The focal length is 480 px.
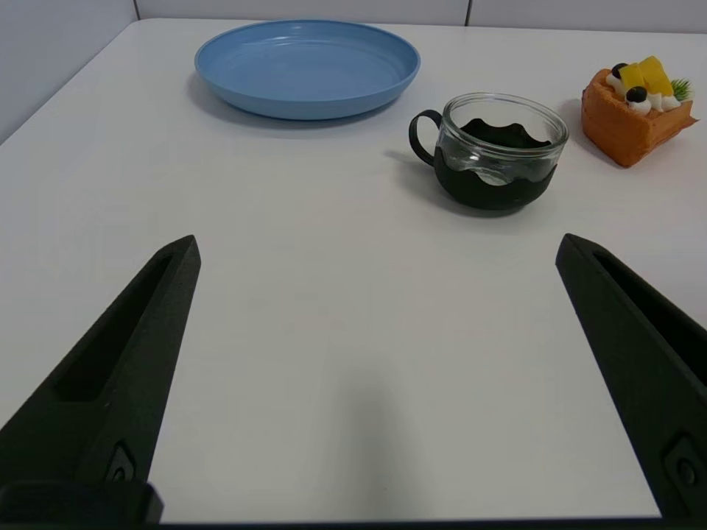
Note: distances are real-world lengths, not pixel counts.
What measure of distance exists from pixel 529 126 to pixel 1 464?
1.034 feet

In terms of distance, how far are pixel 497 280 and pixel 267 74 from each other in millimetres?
310

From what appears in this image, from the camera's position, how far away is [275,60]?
47.2cm

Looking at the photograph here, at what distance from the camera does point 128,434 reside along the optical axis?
0.075 meters

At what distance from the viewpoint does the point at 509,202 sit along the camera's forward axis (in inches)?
11.44

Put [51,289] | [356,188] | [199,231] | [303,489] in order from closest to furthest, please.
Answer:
[303,489], [51,289], [199,231], [356,188]

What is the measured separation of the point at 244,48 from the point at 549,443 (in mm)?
449

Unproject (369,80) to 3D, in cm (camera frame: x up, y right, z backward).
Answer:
(17.2, 1.5, -44.6)

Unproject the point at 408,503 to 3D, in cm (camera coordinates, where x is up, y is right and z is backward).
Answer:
(-8.8, 2.0, -17.3)

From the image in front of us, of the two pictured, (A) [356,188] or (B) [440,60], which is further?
(B) [440,60]

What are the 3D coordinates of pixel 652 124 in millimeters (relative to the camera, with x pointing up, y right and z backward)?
(97, 205, -327)

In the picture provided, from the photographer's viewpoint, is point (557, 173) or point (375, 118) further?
point (375, 118)

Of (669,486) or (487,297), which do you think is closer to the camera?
(669,486)

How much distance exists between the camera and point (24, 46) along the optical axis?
395mm

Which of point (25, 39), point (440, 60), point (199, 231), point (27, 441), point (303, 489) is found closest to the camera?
point (27, 441)

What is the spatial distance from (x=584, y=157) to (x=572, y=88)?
5.41 inches

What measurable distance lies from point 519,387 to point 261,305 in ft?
0.427

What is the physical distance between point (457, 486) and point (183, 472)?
10.5 centimetres

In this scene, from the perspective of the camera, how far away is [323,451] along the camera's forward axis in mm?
186

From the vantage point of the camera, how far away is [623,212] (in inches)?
12.31

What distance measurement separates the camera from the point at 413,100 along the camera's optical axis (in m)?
0.430

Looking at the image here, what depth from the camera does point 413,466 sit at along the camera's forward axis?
183 mm

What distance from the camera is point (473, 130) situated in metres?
0.316
